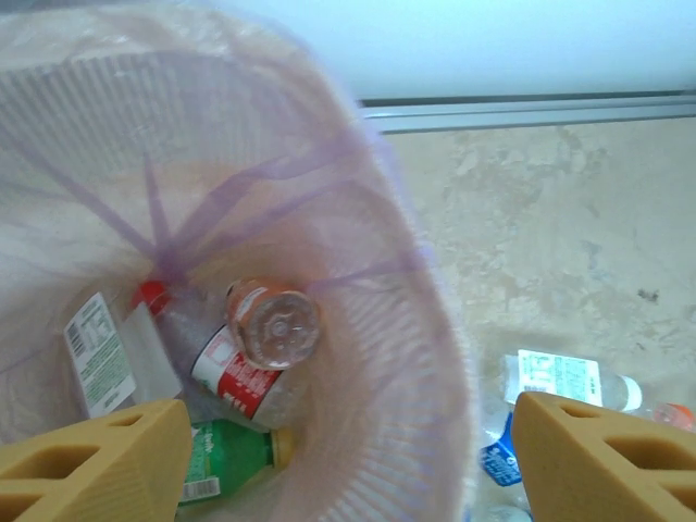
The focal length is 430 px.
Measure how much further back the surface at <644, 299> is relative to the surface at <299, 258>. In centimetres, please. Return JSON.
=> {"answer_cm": 26}
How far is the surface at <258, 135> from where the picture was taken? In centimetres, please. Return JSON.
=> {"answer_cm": 22}
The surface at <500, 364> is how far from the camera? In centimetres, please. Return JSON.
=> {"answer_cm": 47}
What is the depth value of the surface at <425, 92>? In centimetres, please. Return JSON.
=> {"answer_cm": 64}
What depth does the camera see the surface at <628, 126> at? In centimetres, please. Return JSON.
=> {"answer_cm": 65}
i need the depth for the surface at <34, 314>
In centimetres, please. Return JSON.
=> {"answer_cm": 30}
